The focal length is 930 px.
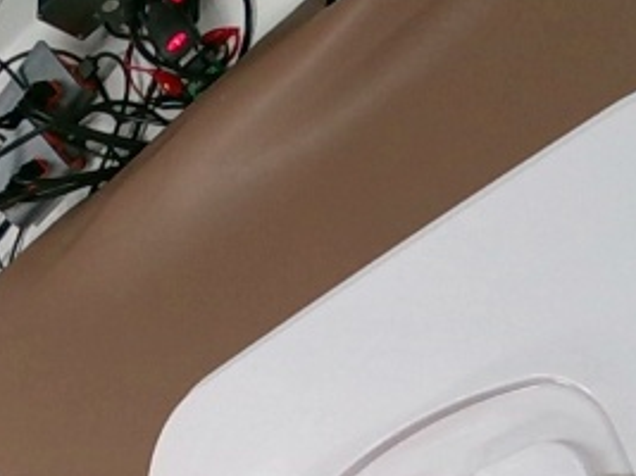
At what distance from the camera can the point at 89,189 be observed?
0.789m

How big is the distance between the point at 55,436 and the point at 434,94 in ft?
1.366

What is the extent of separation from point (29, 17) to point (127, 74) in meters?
0.219

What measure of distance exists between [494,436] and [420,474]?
0.033 meters

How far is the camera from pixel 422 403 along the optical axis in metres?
0.347

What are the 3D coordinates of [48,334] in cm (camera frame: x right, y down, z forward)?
(-23.3, 8.3, 77.6)

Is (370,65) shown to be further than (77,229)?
No

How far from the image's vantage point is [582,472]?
30.3 centimetres

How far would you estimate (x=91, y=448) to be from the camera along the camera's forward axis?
70.6cm

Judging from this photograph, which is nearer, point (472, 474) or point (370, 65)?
point (472, 474)

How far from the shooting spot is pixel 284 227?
62.1 cm

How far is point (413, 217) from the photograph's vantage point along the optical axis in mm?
556

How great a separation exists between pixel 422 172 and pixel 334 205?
0.215ft

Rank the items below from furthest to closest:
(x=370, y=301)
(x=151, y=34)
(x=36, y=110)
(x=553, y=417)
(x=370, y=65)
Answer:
(x=36, y=110) > (x=151, y=34) > (x=370, y=65) > (x=370, y=301) > (x=553, y=417)

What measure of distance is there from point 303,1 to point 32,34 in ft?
1.242

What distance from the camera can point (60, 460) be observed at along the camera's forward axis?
2.392ft

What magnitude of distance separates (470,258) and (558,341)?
1.86 inches

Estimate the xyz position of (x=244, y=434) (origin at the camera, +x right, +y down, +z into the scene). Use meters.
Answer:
(-0.032, 0.086, 0.399)

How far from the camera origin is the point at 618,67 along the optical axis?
49.8cm

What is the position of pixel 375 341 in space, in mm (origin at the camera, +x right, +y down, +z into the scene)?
(22, 41, 368)

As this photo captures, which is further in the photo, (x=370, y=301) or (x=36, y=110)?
(x=36, y=110)

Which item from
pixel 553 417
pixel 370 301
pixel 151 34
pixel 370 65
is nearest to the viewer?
pixel 553 417

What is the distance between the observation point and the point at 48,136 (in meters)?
0.792
